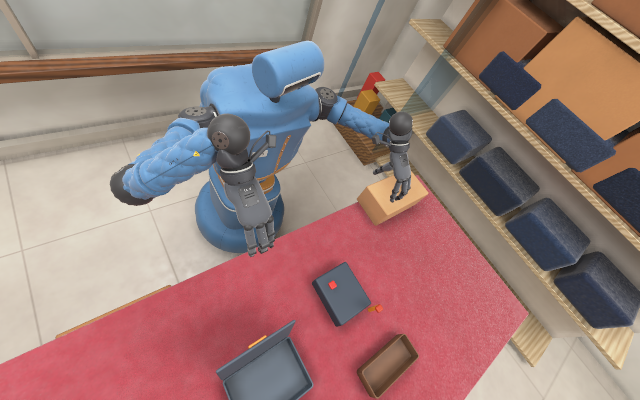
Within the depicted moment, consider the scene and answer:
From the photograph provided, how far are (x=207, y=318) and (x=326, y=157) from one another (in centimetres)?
177.5

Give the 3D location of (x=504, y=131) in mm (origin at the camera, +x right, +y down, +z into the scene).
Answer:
(1304, -484, 1852)

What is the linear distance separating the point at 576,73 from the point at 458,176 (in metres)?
0.804

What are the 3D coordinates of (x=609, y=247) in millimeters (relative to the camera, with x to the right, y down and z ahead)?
(1773, 291, 1605)

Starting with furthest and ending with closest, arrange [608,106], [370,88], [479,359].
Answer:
[370,88] → [608,106] → [479,359]

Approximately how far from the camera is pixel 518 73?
1.425 meters

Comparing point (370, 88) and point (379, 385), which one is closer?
point (379, 385)

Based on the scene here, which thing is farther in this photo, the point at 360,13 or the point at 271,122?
the point at 360,13

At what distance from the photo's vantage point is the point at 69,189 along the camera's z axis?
1.600 m

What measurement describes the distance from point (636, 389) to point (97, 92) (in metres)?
4.372

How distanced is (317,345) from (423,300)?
496 mm

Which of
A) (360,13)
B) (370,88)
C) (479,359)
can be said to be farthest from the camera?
(370,88)

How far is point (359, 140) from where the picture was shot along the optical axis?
2400 millimetres

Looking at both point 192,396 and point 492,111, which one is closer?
point 192,396

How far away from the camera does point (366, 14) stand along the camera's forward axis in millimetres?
2191

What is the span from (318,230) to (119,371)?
752 millimetres

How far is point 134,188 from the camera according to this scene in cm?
52.3

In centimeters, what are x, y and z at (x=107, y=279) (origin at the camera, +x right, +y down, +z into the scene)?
(-116.3, 43.5, 143.5)

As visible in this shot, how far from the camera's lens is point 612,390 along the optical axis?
2076 mm

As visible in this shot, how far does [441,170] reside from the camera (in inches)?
92.41

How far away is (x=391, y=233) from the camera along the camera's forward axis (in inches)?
48.27

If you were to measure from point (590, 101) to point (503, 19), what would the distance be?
605 mm

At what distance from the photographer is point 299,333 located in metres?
0.896
